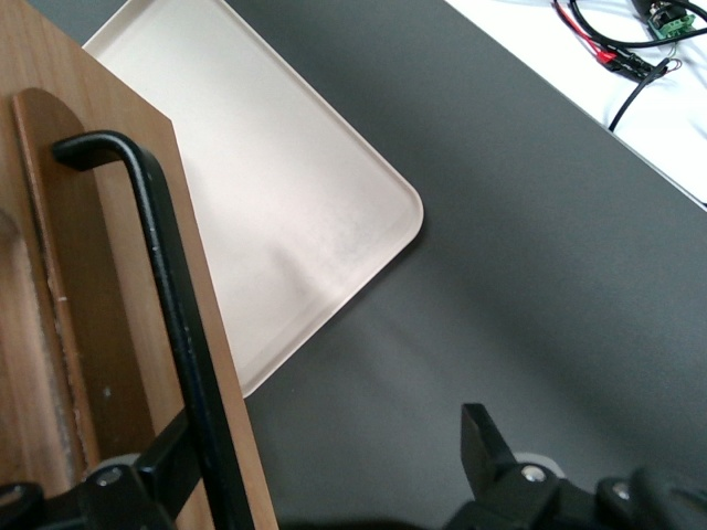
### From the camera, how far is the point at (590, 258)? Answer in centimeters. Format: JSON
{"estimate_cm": 38}

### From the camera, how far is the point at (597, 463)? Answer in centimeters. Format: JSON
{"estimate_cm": 37}

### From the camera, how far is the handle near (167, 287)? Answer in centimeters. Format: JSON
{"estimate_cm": 13}

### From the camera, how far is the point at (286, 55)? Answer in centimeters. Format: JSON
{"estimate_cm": 42}

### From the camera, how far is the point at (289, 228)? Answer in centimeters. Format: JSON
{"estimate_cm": 41}

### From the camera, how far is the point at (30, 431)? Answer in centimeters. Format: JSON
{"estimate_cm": 11}

